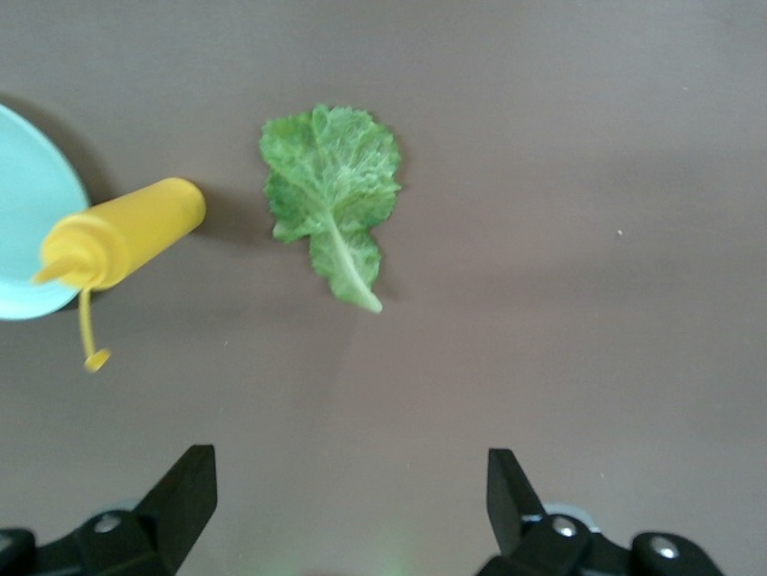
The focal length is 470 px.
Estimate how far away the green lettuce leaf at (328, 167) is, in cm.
38.1
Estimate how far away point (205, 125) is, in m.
0.377
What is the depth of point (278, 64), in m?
0.357
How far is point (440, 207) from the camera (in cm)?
39.7
